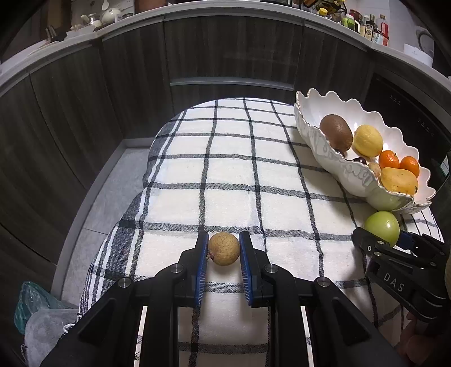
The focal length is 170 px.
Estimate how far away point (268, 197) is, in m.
0.18
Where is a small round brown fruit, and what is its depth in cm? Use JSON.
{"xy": [224, 248], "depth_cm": 10.7}
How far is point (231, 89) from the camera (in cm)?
70.1
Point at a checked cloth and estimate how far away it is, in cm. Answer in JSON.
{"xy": [225, 175], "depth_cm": 20.1}
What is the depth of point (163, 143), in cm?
24.3
